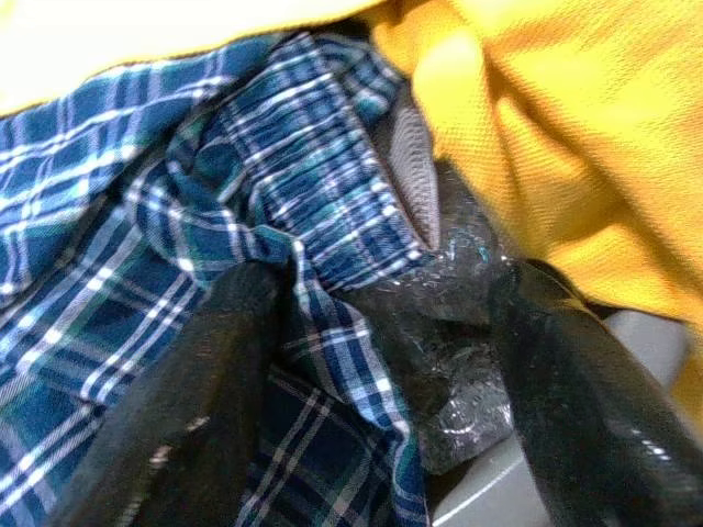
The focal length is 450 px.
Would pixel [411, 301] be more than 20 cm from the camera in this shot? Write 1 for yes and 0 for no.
0
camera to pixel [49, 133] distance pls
9.2 cm
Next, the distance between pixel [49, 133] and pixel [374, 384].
8.6 cm
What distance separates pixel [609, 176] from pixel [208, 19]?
7.9 cm
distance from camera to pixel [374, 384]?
9.8 cm
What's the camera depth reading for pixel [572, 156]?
8.4 cm
